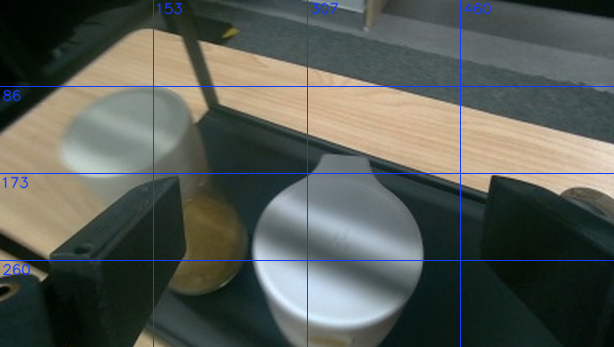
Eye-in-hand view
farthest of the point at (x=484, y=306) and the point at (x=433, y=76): The point at (x=433, y=76).
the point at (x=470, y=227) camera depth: 30 centimeters.
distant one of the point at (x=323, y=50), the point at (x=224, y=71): The point at (x=323, y=50).
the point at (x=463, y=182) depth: 32 centimeters.
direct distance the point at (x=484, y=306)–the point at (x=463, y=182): 11 centimeters.
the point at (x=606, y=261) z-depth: 6 centimeters.
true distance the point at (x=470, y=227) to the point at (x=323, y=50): 140 centimeters.
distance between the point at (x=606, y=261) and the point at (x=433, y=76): 149 centimeters.
